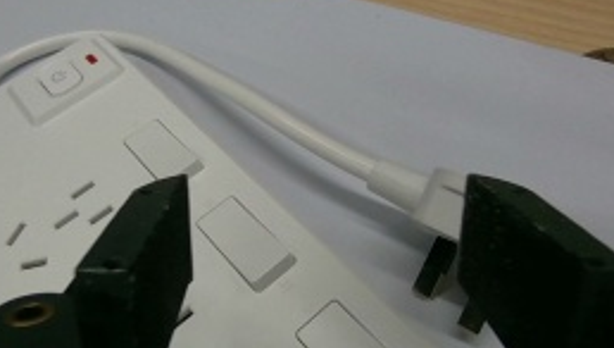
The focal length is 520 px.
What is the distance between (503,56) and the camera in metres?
0.213

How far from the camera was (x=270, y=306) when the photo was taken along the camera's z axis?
0.131 m

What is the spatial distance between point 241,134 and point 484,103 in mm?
93

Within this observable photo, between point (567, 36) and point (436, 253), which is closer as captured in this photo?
point (436, 253)

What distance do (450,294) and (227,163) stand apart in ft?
0.256

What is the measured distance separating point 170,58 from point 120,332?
16.8cm

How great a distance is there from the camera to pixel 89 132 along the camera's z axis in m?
0.174

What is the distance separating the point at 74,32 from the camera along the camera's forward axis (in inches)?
9.45

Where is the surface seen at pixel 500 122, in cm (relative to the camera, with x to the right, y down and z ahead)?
(7.1, -1.9, 19.3)

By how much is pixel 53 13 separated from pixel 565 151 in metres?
0.246

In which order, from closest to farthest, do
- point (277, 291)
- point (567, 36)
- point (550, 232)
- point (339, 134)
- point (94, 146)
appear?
1. point (550, 232)
2. point (277, 291)
3. point (94, 146)
4. point (339, 134)
5. point (567, 36)

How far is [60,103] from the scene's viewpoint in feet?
0.593

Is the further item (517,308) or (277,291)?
(277,291)

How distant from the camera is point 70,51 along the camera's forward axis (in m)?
0.199

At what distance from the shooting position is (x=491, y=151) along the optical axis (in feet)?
0.610

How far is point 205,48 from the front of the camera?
0.765 ft

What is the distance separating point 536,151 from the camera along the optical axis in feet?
0.604

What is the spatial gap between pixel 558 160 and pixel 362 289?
93mm

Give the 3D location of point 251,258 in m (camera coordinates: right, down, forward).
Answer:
(-0.015, 0.023, 0.139)

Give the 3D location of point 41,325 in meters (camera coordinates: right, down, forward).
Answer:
(-0.033, 0.019, 0.062)

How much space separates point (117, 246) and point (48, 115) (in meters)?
0.128

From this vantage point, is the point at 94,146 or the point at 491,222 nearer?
the point at 491,222

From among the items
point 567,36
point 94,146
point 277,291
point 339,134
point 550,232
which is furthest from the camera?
point 567,36
